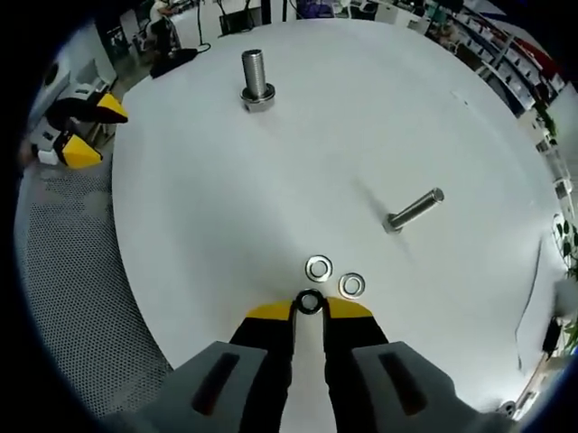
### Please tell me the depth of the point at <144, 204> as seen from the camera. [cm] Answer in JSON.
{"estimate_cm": 14.4}

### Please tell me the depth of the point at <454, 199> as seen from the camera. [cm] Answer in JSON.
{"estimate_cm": 15.4}

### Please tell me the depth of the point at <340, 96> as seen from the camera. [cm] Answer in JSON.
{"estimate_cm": 19.2}

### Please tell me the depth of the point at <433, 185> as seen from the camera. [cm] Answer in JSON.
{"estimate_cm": 15.8}

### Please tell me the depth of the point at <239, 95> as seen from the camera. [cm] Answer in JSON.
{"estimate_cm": 19.0}

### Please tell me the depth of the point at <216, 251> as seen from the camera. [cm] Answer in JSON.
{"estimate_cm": 13.4}

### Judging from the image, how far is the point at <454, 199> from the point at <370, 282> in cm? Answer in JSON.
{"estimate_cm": 13.3}

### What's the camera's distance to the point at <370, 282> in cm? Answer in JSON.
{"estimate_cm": 12.9}

